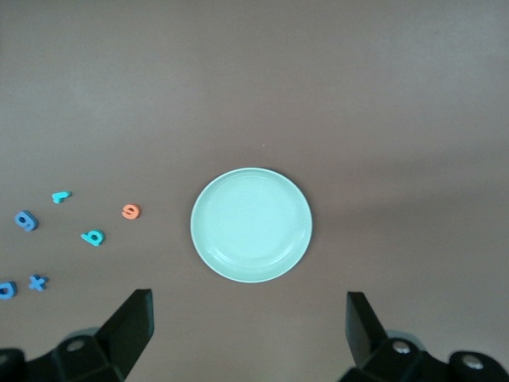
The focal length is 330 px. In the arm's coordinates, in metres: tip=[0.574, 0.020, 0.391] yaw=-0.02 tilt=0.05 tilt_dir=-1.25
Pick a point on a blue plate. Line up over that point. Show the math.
Blue plate: pixel (250, 216)
Where the gripper would land: (262, 178)
Error right in the image ~ -0.020 m
Error up in the image ~ -0.065 m
Image right, in the arm's axes = (cos(yaw), sin(yaw)) = (cos(-0.02), sin(-0.02)) = (1.000, -0.020)
Image up, in the arm's axes = (-sin(yaw), cos(yaw)) = (0.020, 1.000)
Move = error right * image right + error up * image up = -0.020 * (1.000, -0.020) + (-0.065) * (0.020, 1.000) = (-0.021, -0.065) m
Target = tip + move = (0.574, 0.020) + (-0.021, -0.065) = (0.553, -0.045) m
Distance to move = sqrt((-0.021)**2 + (-0.065)**2) = 0.068 m
Lined up before the move (within 0.02 m)? 0.068 >= 0.02, so no
